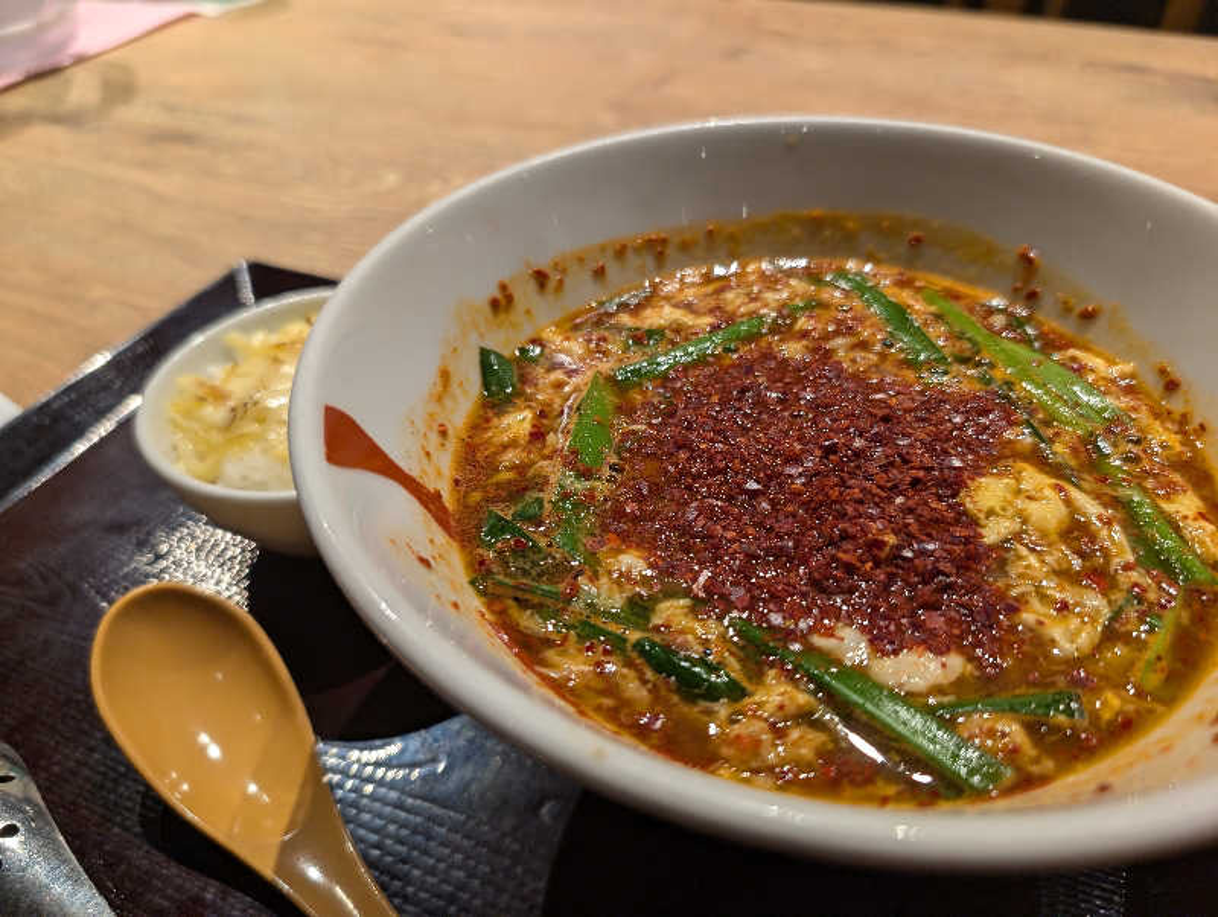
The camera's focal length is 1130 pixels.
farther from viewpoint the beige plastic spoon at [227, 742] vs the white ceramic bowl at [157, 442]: white ceramic bowl
